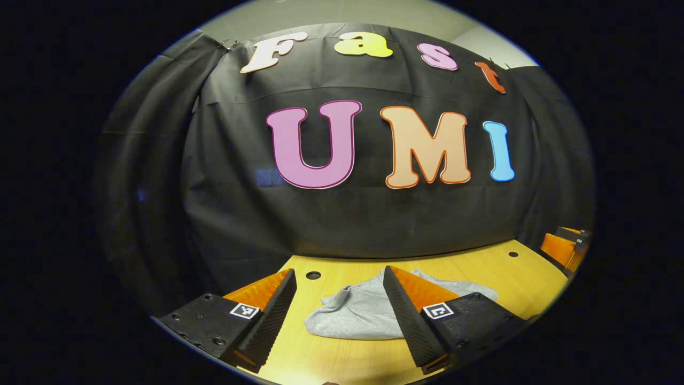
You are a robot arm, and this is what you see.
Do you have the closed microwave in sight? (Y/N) N
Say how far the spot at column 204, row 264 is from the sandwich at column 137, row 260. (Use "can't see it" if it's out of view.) can't see it
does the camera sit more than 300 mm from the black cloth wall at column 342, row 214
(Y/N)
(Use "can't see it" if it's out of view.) Y
